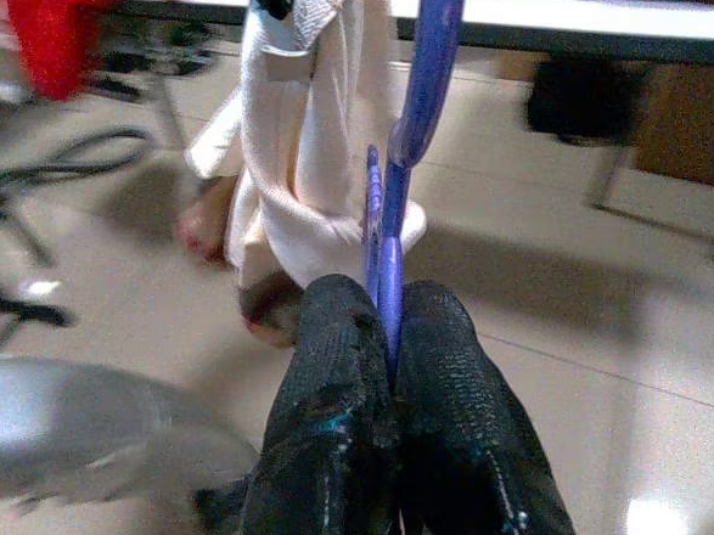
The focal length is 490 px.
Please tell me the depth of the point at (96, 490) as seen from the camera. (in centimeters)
Roughly 36.4 centimeters

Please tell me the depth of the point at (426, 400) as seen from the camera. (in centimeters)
Roughly 6.3 centimeters

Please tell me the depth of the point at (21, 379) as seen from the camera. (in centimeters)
Roughly 32.8 centimeters

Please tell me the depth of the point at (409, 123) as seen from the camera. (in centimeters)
Roughly 7.1 centimeters

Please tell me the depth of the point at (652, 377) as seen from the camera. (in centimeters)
Roughly 92.1 centimeters

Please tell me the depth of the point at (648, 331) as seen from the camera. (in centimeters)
Roughly 99.2 centimeters

